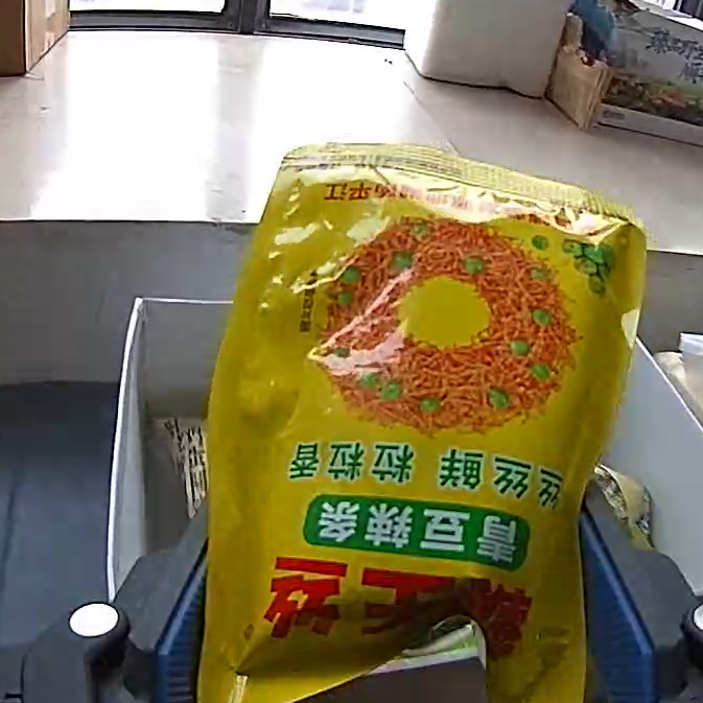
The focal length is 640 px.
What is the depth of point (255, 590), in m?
0.090
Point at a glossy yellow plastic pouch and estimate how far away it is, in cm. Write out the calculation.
Location: (427, 345)
Edge pixels: (208, 418), (589, 474)
Span in the image = sqrt((589 - 208)^2 + (474 - 418)^2) = 385 px
True span ≈ 6.3 cm
Distance = focal length * true span / span in the image = 640 * 6.3 / 385 = 10.5 cm
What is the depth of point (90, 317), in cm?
38.5
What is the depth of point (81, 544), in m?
0.318
